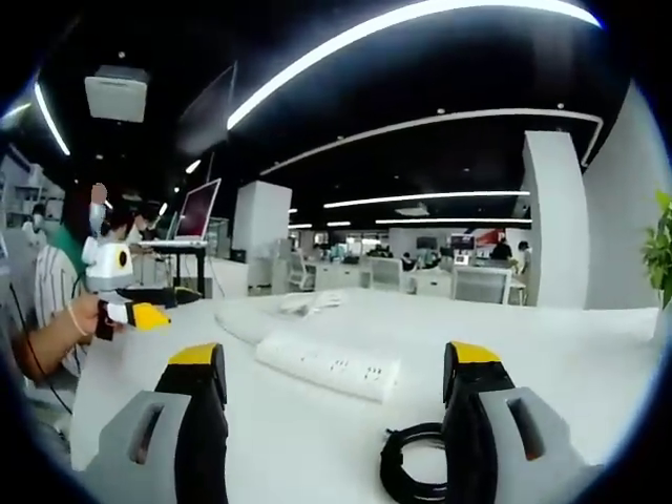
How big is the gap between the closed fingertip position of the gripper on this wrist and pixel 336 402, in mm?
165

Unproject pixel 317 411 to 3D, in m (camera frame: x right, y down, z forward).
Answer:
(-0.019, 0.183, 0.207)

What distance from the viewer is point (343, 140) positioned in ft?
10.084

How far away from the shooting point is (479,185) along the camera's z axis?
142.33 inches

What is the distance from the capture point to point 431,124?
2.414 metres

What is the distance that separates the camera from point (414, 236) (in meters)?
4.895

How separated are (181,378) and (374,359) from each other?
0.871 ft

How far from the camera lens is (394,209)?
5.079 metres

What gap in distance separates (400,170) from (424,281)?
99.35 inches

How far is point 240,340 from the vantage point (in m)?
0.381

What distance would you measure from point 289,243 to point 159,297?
409.3 cm

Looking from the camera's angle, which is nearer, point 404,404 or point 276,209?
point 404,404

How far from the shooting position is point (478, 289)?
4.203 ft

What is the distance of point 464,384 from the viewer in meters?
0.063

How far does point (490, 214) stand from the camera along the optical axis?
4.184 meters

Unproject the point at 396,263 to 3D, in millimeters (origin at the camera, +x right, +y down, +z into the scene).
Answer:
(677, 125, 2369)

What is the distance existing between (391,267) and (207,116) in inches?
87.65

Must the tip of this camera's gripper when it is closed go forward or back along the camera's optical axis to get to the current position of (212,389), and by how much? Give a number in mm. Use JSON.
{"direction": "back", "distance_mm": 60}

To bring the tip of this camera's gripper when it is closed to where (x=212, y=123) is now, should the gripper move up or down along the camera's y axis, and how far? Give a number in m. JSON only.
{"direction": "up", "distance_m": 0.523}

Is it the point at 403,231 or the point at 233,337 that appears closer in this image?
the point at 233,337

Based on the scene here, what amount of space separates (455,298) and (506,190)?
3.639 m

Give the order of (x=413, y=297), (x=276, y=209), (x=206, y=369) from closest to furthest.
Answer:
(x=206, y=369)
(x=413, y=297)
(x=276, y=209)

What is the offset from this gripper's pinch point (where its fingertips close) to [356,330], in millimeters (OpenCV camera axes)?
(40, 130, 371)

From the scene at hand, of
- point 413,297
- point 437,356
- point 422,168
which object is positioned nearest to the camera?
point 437,356

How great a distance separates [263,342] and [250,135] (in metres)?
3.752

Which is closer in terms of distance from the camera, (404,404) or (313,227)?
(404,404)

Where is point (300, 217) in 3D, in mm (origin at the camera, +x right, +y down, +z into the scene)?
(-831, -832, 5394)
